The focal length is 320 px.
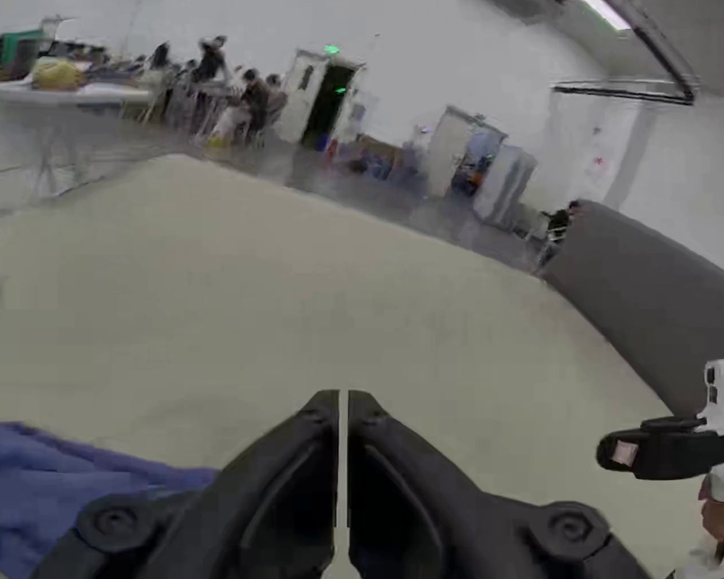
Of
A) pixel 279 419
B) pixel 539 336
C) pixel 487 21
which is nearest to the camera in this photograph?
pixel 279 419

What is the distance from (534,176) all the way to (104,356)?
8.949 m

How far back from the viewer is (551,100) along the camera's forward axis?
20.489 ft

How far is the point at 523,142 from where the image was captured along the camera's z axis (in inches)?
268.43

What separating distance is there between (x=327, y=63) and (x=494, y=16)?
4.117 meters

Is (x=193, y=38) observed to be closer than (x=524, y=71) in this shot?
Yes

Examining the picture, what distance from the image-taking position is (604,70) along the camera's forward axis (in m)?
5.674

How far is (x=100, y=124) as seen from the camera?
3.042 metres

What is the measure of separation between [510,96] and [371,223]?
7388mm

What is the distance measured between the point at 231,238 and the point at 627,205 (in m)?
9.085

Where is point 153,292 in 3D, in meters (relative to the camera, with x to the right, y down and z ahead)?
(-0.346, 0.012, 0.467)

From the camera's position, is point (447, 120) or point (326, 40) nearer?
point (326, 40)

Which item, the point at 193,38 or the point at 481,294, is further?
the point at 193,38

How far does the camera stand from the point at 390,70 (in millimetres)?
5859

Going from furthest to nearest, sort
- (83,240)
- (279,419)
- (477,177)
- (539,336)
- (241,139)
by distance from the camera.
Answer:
(477,177) → (241,139) → (539,336) → (83,240) → (279,419)

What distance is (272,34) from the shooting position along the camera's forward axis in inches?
205.18

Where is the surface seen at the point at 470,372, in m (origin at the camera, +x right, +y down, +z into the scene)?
(0.216, 0.169, 0.617)

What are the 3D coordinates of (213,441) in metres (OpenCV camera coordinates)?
(-0.161, 0.174, 0.313)

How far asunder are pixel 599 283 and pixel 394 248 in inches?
38.39

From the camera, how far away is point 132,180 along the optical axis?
79.3cm

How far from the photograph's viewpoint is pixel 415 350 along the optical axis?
0.620 metres

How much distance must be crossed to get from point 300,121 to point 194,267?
6.939m

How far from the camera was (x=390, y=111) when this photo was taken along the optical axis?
20.812 feet
